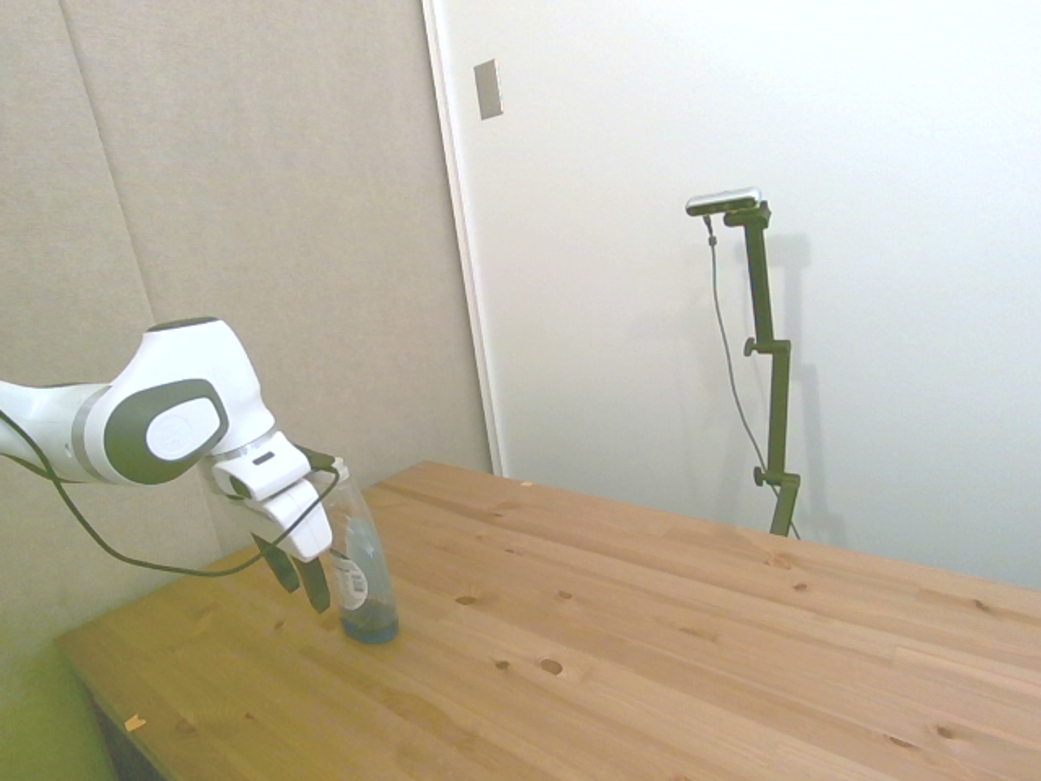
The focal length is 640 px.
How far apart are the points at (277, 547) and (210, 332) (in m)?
0.281
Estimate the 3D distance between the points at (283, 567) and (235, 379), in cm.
26.0
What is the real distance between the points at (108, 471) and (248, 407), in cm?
13.4
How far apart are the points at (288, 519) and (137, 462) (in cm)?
14.5
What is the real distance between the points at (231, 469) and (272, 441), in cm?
4.9
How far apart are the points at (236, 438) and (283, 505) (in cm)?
8.4
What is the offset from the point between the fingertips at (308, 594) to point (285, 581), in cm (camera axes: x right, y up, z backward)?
-3.3, 1.1, -1.5
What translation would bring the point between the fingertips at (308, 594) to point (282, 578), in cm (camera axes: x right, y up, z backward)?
-3.5, 1.6, -1.2
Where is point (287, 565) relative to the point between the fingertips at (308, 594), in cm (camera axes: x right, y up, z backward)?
-3.0, 3.1, -1.5
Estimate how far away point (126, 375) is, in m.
0.573
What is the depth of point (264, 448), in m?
0.656
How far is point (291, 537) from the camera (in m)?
0.629
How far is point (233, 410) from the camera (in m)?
0.631
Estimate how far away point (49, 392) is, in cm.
59.2
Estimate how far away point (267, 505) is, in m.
0.622
